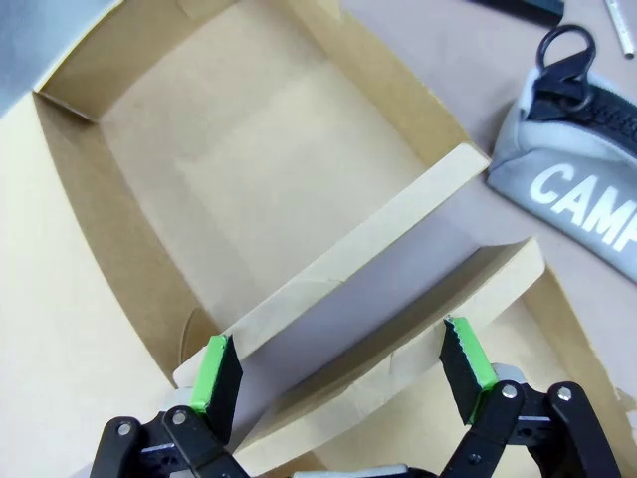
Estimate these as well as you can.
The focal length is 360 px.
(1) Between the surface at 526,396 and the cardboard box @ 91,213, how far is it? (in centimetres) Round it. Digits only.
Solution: 24
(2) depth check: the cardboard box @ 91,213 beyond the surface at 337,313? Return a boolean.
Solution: false
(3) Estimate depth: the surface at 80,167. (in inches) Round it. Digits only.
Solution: 8
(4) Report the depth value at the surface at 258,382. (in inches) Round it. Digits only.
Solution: 10
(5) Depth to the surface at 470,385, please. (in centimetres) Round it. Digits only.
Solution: 10
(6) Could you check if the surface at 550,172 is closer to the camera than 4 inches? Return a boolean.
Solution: false
